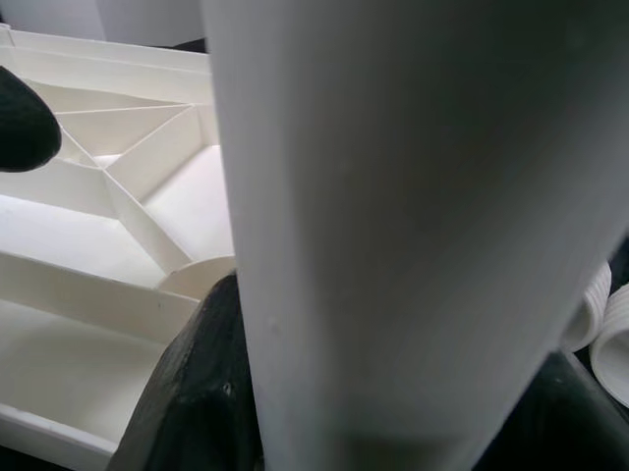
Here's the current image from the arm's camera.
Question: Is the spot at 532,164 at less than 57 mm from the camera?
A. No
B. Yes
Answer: B

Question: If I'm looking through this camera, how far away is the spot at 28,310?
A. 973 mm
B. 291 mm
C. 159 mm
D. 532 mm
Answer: C

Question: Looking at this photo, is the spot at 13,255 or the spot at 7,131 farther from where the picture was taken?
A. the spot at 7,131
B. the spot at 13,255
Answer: B

